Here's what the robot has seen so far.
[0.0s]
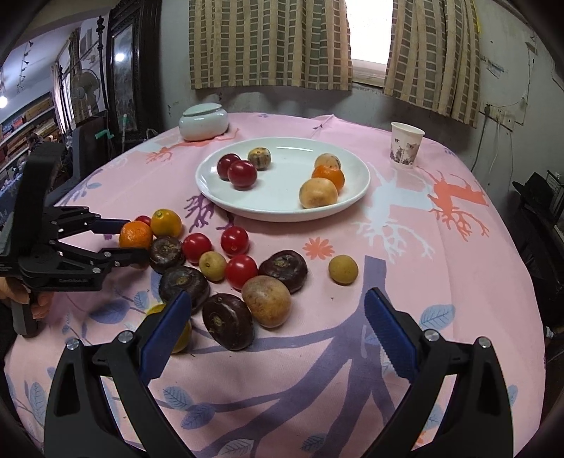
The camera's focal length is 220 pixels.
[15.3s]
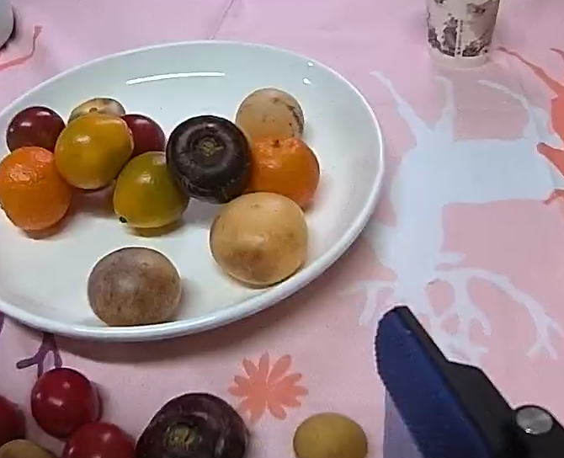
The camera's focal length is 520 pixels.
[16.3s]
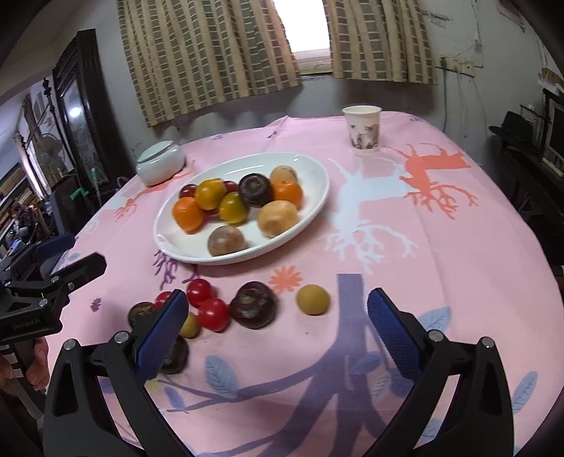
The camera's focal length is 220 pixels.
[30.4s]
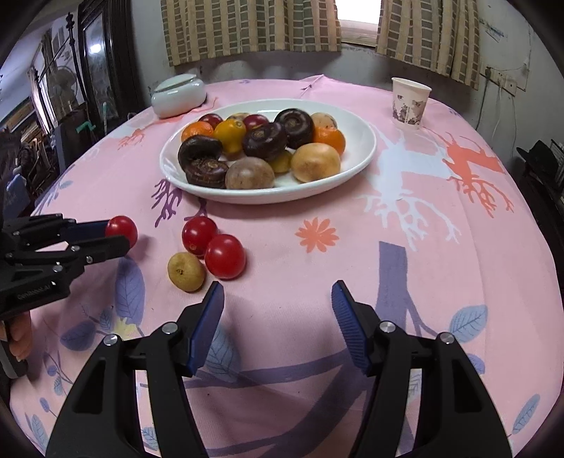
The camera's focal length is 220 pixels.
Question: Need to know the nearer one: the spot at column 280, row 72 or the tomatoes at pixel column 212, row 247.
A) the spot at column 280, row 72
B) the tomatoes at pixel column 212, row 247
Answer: B) the tomatoes at pixel column 212, row 247

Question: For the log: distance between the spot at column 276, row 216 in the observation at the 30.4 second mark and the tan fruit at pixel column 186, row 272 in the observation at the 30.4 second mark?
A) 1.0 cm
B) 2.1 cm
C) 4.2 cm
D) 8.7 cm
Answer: D) 8.7 cm

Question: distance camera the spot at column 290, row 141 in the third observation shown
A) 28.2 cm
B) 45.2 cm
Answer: B) 45.2 cm

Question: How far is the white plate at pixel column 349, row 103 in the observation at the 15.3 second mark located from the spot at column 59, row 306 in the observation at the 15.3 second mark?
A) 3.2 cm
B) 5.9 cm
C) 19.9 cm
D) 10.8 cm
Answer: C) 19.9 cm

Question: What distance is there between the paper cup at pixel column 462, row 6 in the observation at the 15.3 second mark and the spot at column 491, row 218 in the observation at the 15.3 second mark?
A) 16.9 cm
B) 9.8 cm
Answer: A) 16.9 cm

